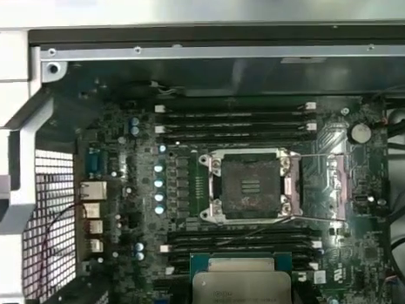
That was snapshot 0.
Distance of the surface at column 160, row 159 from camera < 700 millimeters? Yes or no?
Yes.
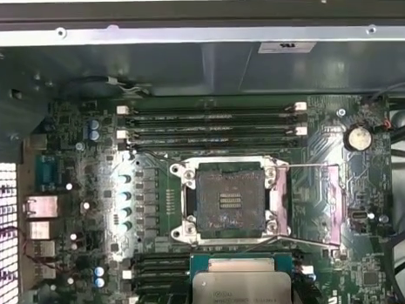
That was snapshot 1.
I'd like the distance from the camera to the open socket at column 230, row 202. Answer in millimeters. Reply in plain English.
The z-distance from the camera to the open socket at column 230, row 202 is 296 millimeters.
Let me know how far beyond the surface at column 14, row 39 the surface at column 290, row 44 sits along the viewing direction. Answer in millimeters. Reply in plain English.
Along the optical axis, the surface at column 290, row 44 is offset behind the surface at column 14, row 39 by 28 millimeters.
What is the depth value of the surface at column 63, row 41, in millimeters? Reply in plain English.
In this image, the depth of the surface at column 63, row 41 is roughly 156 millimeters.
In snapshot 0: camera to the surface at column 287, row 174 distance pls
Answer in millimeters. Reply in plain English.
The photo places the surface at column 287, row 174 at a depth of 342 millimeters.
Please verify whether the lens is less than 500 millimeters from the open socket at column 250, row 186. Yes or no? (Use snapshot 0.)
Yes.
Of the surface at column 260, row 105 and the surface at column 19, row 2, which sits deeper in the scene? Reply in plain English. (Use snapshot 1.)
In terms of distance to the camera, between the surface at column 260, row 105 and the surface at column 19, row 2 the larger belongs to the surface at column 260, row 105.
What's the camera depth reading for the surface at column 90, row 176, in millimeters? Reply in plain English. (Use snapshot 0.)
The range from the camera to the surface at column 90, row 176 is 347 millimeters.
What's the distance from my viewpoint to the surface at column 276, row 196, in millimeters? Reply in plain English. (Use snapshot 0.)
Relative to the camera, the surface at column 276, row 196 sits at a depth of 343 millimeters.
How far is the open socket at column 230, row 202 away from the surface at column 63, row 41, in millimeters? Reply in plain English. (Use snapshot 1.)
The 3D distance between the open socket at column 230, row 202 and the surface at column 63, row 41 comes to 188 millimeters.
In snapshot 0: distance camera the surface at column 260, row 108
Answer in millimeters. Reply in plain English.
Measured from the camera, the surface at column 260, row 108 is 351 millimeters away.
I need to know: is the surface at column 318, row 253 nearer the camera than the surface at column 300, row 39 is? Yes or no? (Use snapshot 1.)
No.
